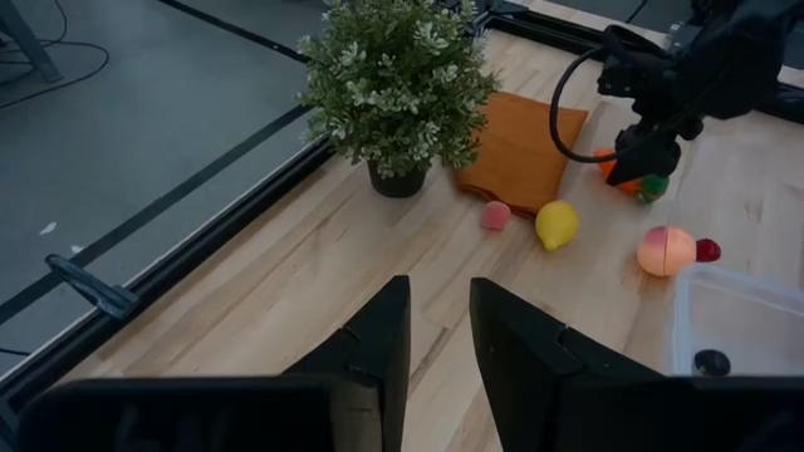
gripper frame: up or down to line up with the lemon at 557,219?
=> down
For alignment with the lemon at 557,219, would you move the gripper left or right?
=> right
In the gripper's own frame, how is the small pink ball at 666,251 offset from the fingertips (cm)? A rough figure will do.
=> 25 cm to the right, then 10 cm down, then 27 cm forward
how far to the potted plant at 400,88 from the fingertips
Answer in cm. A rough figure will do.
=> approximately 27 cm
